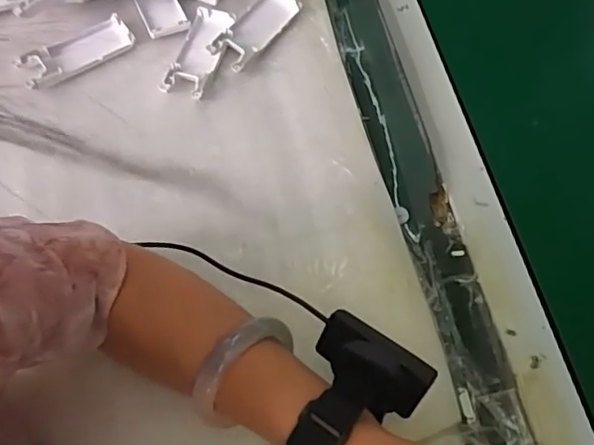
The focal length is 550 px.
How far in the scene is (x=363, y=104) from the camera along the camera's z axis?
0.49 m

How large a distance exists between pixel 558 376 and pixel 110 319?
30.9cm

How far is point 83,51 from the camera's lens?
505mm

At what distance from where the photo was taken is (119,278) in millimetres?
330

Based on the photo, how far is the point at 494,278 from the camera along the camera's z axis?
42.7 cm

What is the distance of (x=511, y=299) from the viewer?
0.42 meters

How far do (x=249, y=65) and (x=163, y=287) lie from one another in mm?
247

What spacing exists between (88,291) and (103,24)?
30.4cm

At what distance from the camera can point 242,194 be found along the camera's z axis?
454 millimetres

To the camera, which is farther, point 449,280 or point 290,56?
point 290,56

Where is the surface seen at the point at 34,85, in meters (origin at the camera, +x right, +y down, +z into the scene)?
(-0.233, -0.122, 0.491)

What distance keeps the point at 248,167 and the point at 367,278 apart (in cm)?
14.3

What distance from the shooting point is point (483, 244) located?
1.448 feet

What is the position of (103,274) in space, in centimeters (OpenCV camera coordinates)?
(-11.4, 3.0, 32.7)

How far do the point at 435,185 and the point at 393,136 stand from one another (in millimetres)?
66

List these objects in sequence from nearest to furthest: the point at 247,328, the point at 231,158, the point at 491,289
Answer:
the point at 247,328, the point at 491,289, the point at 231,158

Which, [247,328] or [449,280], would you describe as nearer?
[247,328]

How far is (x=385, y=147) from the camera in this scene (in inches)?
18.53

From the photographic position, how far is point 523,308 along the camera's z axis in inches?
16.38

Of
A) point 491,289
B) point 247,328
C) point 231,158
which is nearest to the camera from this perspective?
point 247,328

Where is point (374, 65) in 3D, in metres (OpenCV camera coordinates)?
(0.072, -0.147, 0.515)

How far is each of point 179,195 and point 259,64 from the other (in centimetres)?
14.6
